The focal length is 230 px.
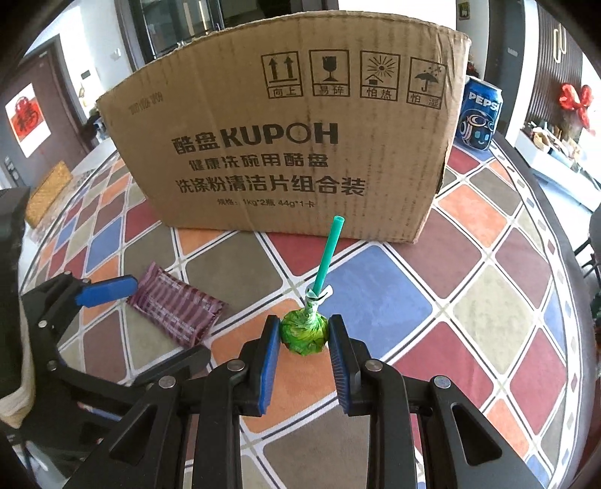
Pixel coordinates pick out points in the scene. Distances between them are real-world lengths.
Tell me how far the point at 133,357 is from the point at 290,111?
200mm

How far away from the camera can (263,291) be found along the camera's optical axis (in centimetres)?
15.8

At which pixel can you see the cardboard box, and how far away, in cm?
[301,149], 11.3 cm

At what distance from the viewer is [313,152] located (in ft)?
0.371

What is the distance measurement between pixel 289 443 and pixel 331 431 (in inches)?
1.00

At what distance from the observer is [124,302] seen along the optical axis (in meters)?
0.163

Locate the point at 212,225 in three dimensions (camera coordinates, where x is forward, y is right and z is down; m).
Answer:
(0.186, -0.078, -0.029)

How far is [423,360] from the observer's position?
118mm

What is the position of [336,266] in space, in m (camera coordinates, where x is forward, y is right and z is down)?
(0.163, 0.023, 0.006)

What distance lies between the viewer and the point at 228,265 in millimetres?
174

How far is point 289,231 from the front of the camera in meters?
0.175

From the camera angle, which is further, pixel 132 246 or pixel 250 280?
pixel 132 246

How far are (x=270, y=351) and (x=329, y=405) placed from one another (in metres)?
0.062

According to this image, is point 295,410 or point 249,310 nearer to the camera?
point 295,410

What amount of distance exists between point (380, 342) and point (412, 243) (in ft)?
0.272

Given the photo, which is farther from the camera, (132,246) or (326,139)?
(132,246)

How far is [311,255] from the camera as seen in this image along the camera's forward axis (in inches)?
6.72

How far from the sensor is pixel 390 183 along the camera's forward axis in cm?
11.9
